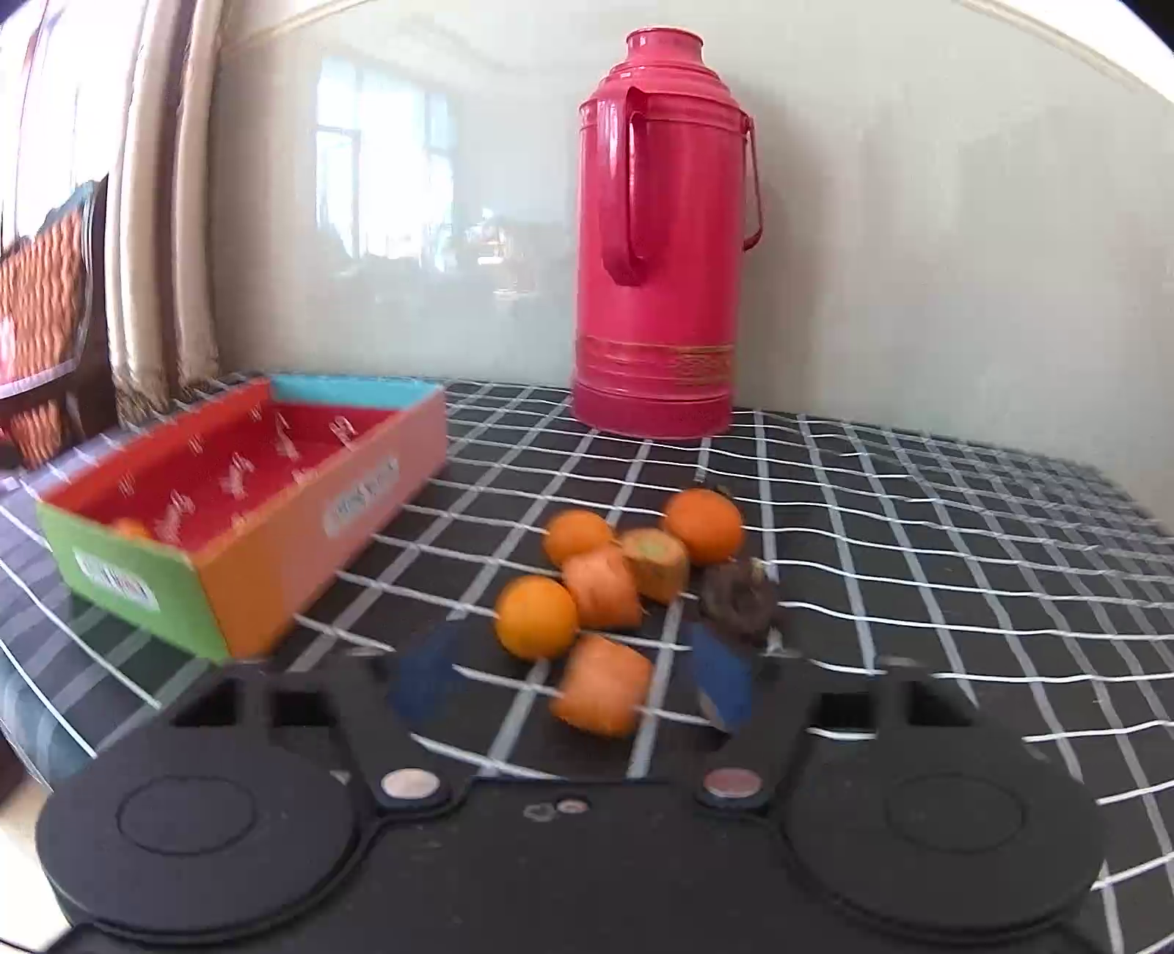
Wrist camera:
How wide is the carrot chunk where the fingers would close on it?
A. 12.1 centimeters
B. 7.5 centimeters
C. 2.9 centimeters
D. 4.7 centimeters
C.
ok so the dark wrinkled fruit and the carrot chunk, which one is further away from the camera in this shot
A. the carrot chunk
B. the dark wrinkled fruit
B.
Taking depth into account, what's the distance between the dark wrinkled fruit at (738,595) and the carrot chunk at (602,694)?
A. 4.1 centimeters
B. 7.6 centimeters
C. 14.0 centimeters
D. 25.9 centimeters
B.
